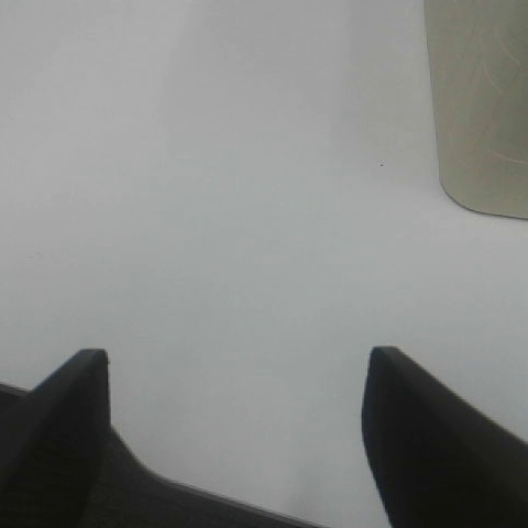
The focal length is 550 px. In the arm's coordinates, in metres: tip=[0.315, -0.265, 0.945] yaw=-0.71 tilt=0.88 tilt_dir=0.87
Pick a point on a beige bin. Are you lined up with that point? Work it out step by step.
Beige bin: at (512, 109)
Where the gripper would land if lowered vertically: (231, 491)
Error right in the picture: about 0.174 m
Error up in the picture: about 0.212 m
Picture right, in the arm's axes = (cos(yaw), sin(yaw)) = (cos(-0.71), sin(-0.71)) = (0.758, -0.652)
Picture up, in the arm's axes = (-sin(yaw), cos(yaw)) = (0.652, 0.758)
Move = error right * picture right + error up * picture up = 0.174 * (0.758, -0.652) + 0.212 * (0.652, 0.758) = (0.270, 0.047) m
New position = tip + move = (0.315, -0.265) + (0.270, 0.047) = (0.585, -0.218) m
Distance to move = sqrt(0.270^2 + 0.047^2) = 0.274 m
Lined up (within 0.02 m)? 0.274 >= 0.02, so no
